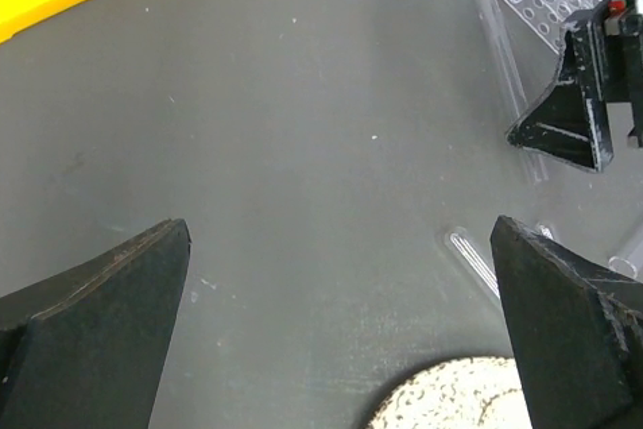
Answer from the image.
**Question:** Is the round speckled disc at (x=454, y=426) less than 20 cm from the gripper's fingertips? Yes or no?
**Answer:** No.

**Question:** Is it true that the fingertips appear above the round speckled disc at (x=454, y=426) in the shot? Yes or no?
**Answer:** Yes.

